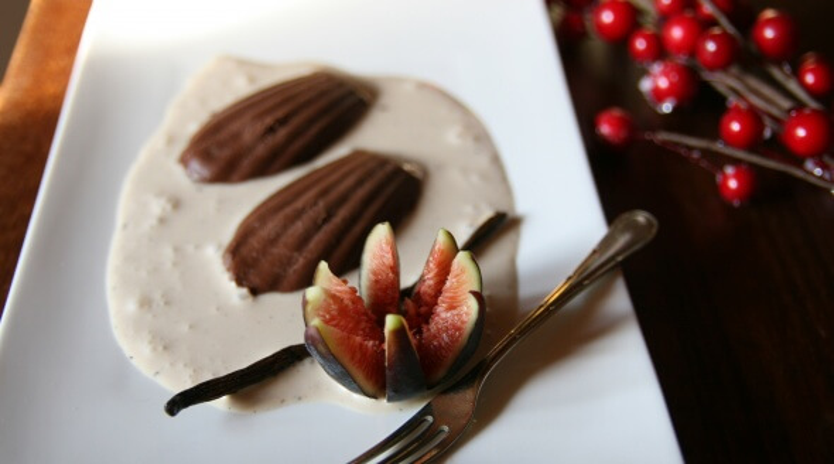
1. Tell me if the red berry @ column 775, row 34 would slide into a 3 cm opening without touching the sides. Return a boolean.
true
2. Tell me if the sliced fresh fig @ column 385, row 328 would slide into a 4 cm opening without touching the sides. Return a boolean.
false
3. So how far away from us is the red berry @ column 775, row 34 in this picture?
49.6 cm
